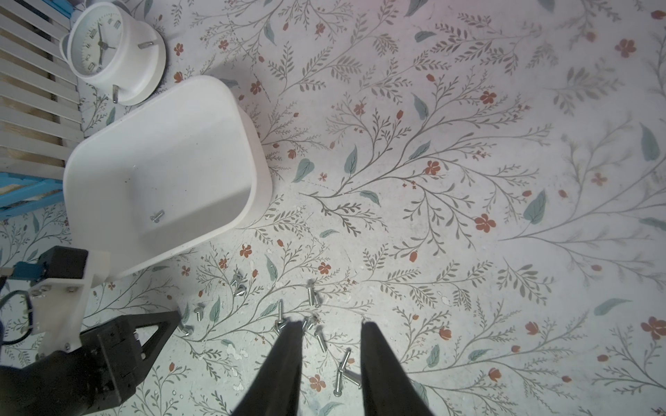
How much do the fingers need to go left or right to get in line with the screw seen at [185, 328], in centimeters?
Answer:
left by 19.6
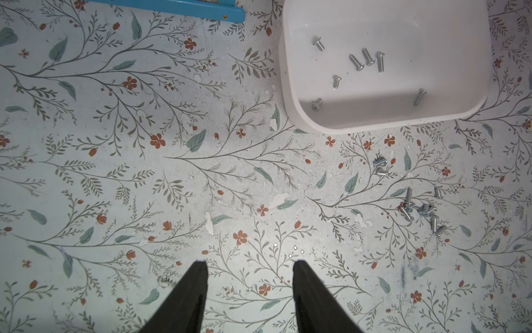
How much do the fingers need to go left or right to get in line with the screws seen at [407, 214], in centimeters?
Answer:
right by 22.5
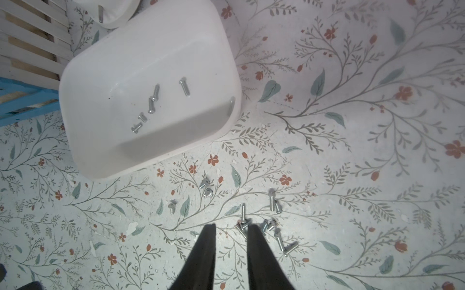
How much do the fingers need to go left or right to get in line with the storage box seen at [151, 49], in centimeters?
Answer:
left by 12.0
